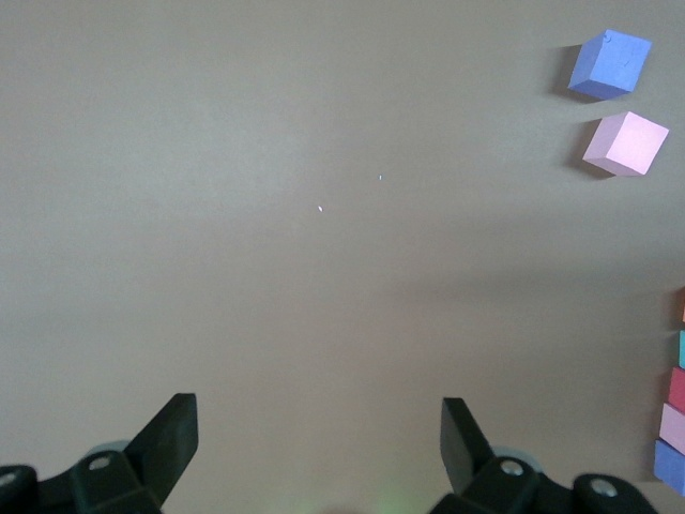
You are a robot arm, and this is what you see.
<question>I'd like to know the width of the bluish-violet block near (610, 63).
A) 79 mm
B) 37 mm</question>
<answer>A</answer>
